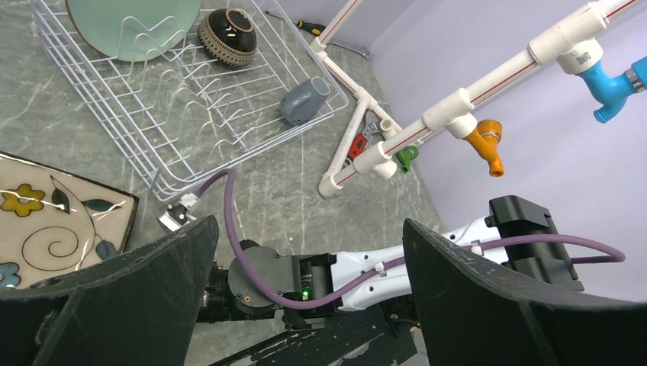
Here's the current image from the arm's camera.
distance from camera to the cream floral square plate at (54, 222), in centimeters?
34.6 cm
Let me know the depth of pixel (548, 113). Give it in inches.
28.9 in
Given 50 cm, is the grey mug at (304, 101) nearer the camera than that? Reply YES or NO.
NO
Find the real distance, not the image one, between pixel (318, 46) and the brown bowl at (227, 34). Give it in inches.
11.7 in
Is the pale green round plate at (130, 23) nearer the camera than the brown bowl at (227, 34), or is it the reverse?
The pale green round plate
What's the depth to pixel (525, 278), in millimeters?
81 mm
